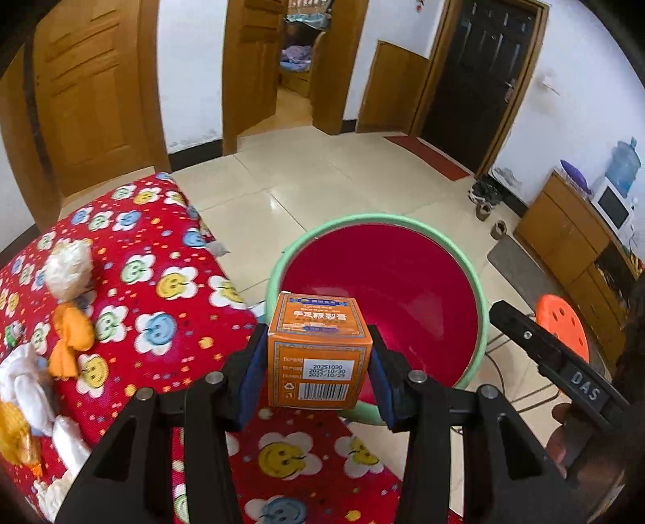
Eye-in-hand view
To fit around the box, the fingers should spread 4.1 centimeters.
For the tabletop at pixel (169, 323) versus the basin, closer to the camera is the tabletop.
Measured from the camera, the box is 9.3 centimeters away.
